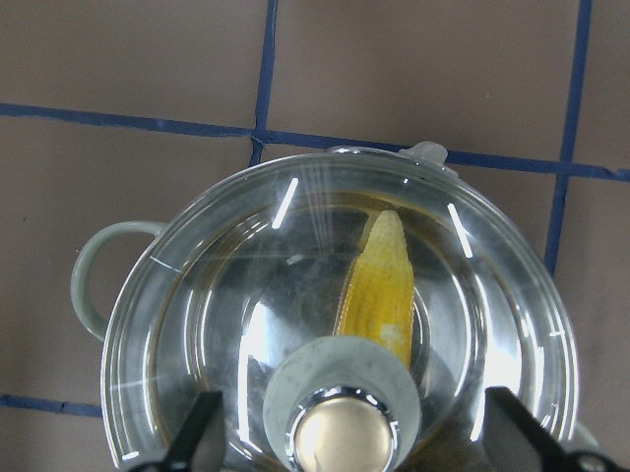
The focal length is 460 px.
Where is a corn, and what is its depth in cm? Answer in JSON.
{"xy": [377, 304], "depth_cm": 27.7}
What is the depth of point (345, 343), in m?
0.20
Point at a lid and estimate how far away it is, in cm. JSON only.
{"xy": [257, 272], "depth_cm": 31.3}
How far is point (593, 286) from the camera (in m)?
0.36
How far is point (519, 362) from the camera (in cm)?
25.3
